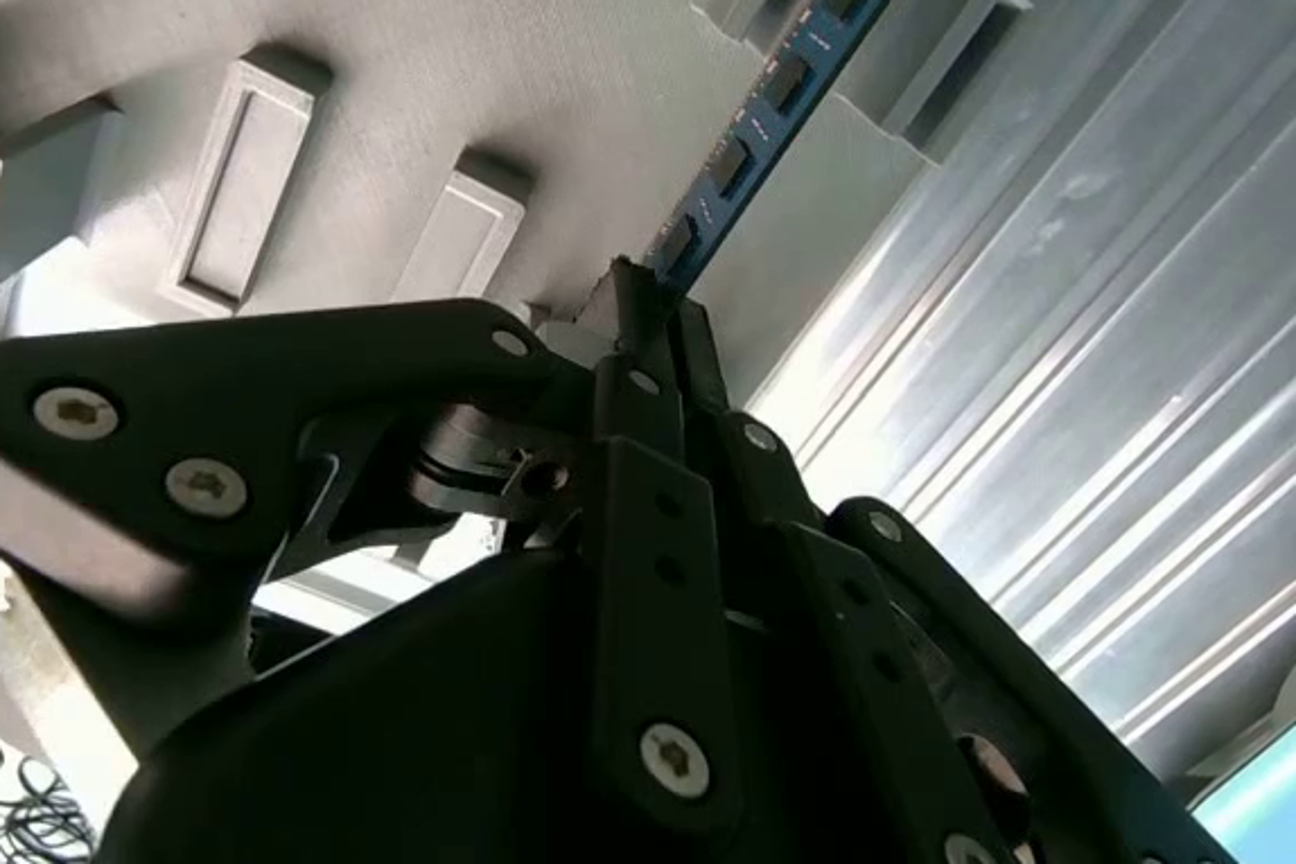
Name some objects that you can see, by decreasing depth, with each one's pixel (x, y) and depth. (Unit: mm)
gray rectangular block: [479, 210]; 191 mm
gray rectangular block: [263, 116]; 182 mm

